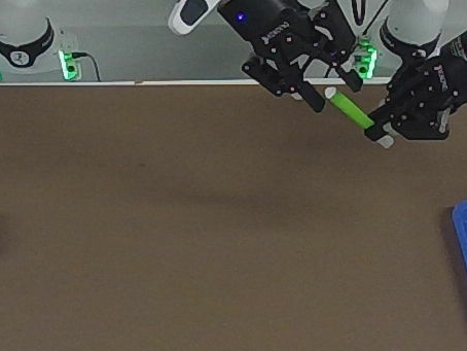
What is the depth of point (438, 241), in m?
1.04
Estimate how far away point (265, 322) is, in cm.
95.0
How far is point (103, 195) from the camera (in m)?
1.08
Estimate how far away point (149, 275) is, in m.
0.99
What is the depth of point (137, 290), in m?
0.98
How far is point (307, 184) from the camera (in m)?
1.10
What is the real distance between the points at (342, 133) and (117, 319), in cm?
53.6
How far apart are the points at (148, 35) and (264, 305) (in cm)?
122.5
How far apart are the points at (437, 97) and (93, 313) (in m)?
0.58
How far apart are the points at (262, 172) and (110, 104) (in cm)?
32.8
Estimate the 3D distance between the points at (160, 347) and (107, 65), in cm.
129.9
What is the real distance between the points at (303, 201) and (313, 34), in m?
0.43
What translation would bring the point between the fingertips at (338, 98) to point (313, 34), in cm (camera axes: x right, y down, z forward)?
-3.8, -6.1, -5.5
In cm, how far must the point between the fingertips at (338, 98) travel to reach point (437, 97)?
11.1
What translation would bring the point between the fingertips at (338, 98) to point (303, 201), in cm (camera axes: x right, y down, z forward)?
0.2, 11.9, 33.6
